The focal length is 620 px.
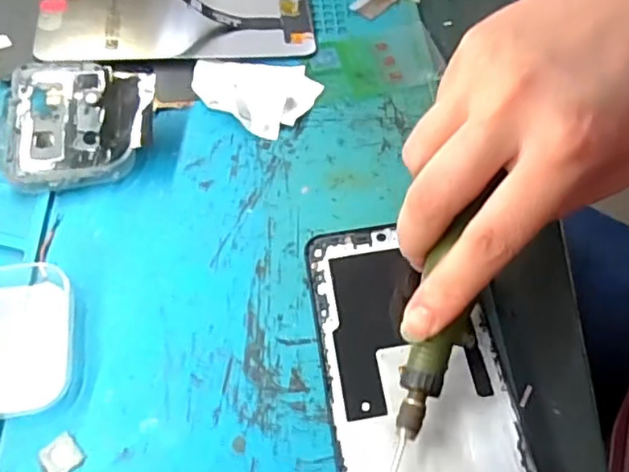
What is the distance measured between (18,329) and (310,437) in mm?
132

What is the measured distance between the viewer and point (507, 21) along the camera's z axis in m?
0.231

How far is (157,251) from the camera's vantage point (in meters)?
0.301

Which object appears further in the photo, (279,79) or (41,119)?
(279,79)

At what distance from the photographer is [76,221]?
0.308m

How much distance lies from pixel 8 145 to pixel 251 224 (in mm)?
126

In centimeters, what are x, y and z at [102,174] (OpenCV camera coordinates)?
(-10.5, -3.1, 31.7)

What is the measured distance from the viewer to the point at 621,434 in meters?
0.422

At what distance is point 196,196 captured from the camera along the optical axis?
319mm

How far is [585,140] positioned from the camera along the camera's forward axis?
200mm

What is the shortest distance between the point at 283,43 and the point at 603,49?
210mm

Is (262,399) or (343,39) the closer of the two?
(262,399)

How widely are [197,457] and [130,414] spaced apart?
33 millimetres

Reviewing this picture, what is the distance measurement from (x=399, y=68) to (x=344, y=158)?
2.91 inches

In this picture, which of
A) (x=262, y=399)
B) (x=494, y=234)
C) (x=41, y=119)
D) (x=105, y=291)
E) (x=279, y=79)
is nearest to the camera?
(x=494, y=234)

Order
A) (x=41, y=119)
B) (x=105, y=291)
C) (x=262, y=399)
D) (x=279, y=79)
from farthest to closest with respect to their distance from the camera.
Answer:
(x=279, y=79)
(x=41, y=119)
(x=105, y=291)
(x=262, y=399)

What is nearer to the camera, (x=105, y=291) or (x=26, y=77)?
(x=105, y=291)

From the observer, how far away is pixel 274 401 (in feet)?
0.853

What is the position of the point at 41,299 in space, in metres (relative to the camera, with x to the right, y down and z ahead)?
(-0.119, 0.027, 0.282)

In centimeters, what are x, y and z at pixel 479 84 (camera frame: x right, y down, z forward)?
(6.1, -5.6, 22.1)

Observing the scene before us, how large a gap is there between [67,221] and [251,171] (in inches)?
3.62

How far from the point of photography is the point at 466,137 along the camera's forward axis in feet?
0.710

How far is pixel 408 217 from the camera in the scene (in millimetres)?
233
